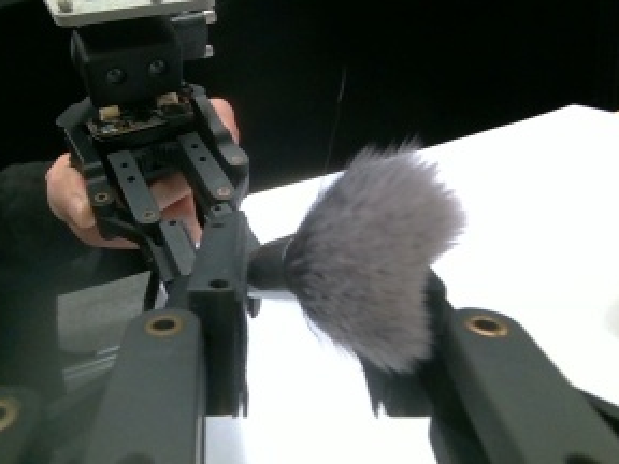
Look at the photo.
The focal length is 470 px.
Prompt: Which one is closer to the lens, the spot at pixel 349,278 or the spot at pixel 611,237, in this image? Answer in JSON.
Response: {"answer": "spot at pixel 349,278"}

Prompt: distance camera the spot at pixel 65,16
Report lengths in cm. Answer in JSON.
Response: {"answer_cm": 16.0}

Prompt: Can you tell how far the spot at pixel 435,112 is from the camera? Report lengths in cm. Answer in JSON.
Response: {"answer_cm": 88.2}

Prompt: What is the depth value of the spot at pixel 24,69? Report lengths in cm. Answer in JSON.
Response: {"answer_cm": 83.1}

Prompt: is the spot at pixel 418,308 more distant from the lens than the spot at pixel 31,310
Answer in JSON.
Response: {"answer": false}

